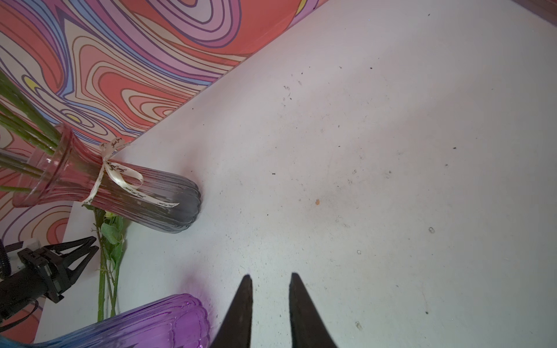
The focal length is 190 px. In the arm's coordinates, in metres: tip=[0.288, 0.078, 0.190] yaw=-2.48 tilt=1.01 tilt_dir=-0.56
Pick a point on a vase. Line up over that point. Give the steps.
Vase: at (70, 168)
Spot straight below the gripper: (334, 277)
Error right in the image ~ -0.236 m
Error up in the image ~ 0.107 m
Image right, in the arm's axes = (cos(yaw), sin(yaw)) = (cos(-2.48), sin(-2.48)) = (-0.789, -0.614)
Image up, in the arm's axes = (-sin(yaw), cos(yaw)) = (0.614, -0.789)
Move = error right * image right + error up * image up = -0.236 * (-0.789, -0.614) + 0.107 * (0.614, -0.789) = (0.252, 0.060) m
New position = tip + move = (0.288, 0.078) + (0.252, 0.060) = (0.540, 0.138) m
Distance to move = sqrt(0.252**2 + 0.060**2) = 0.259 m
Lined up before the move (within 0.02 m)? 0.259 >= 0.02, so no
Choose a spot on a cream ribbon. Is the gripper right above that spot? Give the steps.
Cream ribbon: at (115, 169)
Spot straight below the gripper: (334, 277)
Error right in the image ~ -0.235 m
Error up in the image ~ 0.123 m
Image right, in the arm's axes = (cos(yaw), sin(yaw)) = (cos(-2.48), sin(-2.48)) = (-0.789, -0.614)
Image up, in the arm's axes = (-sin(yaw), cos(yaw)) = (0.614, -0.789)
Move = error right * image right + error up * image up = -0.235 * (-0.789, -0.614) + 0.123 * (0.614, -0.789) = (0.261, 0.047) m
New position = tip + move = (0.288, 0.078) + (0.261, 0.047) = (0.549, 0.125) m
Distance to move = sqrt(0.261**2 + 0.047**2) = 0.265 m
Lined up (within 0.02 m)? 0.265 >= 0.02, so no
